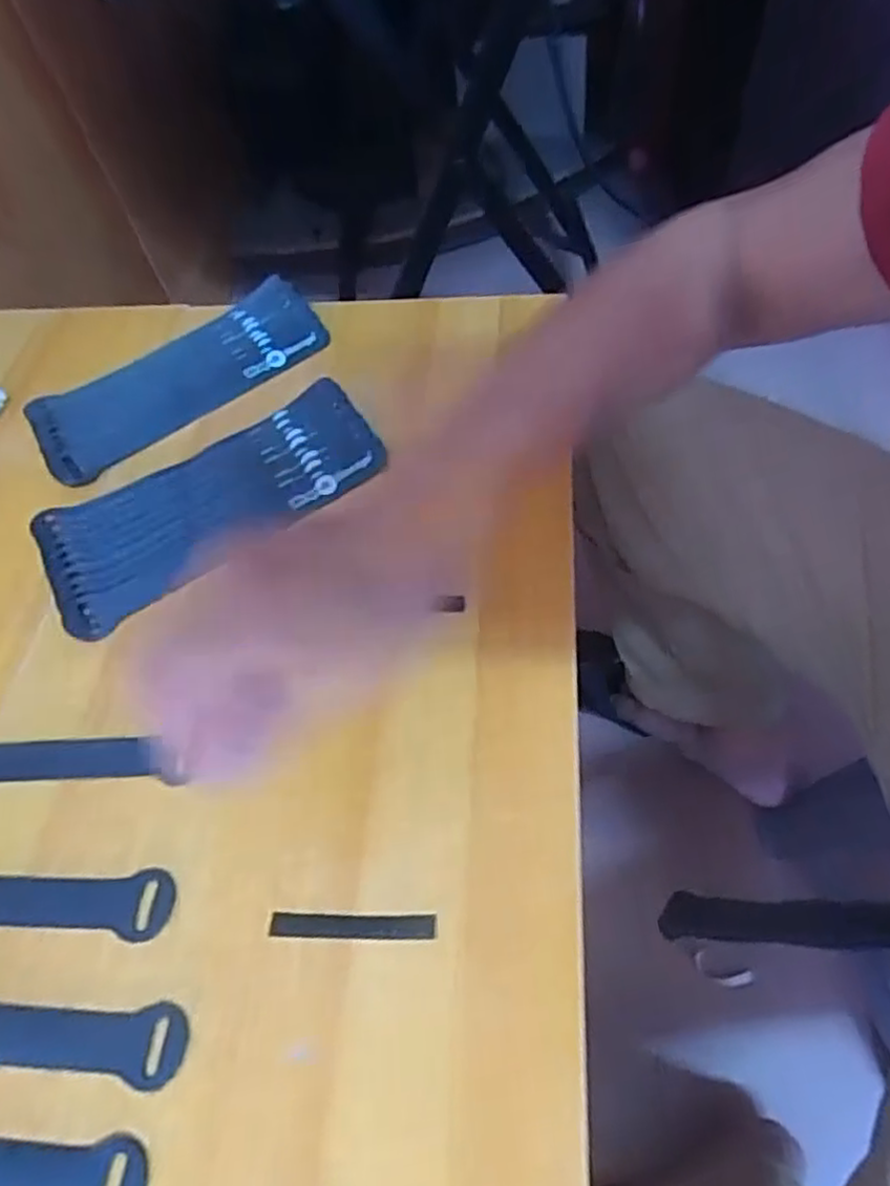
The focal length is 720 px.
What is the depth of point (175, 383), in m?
0.505
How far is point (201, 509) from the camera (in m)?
0.434
